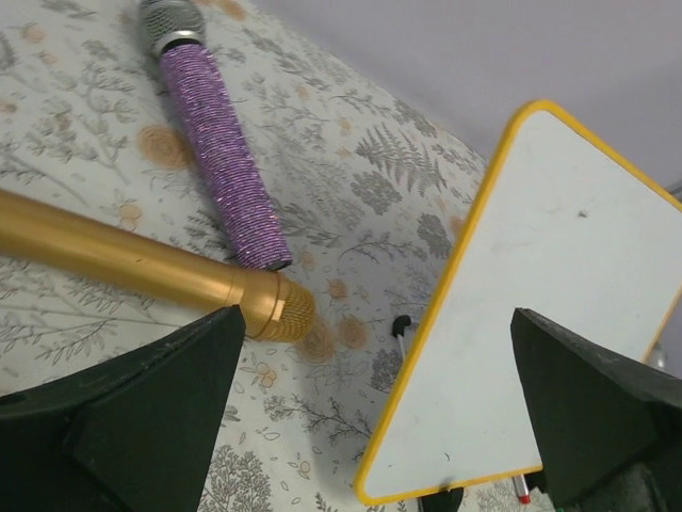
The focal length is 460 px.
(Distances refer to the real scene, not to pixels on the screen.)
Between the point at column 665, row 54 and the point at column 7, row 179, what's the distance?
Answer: 29.0 in.
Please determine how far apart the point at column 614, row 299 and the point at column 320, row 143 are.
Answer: 12.4 in.
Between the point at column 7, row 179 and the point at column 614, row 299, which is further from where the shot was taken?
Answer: The point at column 614, row 299.
